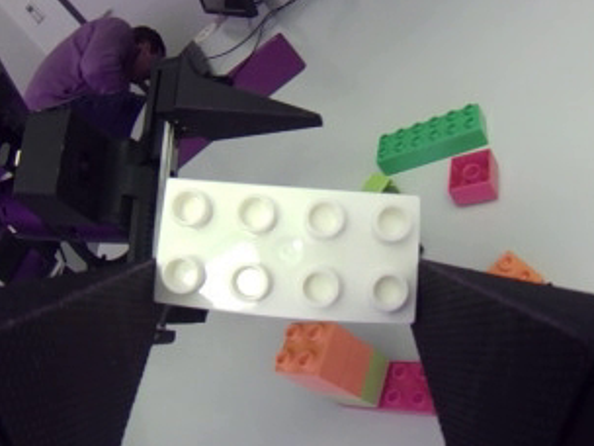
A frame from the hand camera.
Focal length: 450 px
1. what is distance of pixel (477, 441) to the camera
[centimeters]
Pixel (477, 441) sits about 7.6 centimetres away.
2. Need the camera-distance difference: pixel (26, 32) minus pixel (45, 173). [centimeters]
It's 201.5 centimetres farther away.
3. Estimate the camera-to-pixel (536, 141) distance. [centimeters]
It's roughly 29.1 centimetres from the lens.
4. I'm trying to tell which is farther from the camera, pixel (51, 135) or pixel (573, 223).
I'd go with pixel (573, 223).
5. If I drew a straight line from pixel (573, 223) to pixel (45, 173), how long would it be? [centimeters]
That's roughly 28.9 centimetres.
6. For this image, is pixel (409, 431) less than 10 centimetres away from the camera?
No
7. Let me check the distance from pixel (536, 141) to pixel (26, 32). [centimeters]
Looks like 285.6 centimetres.
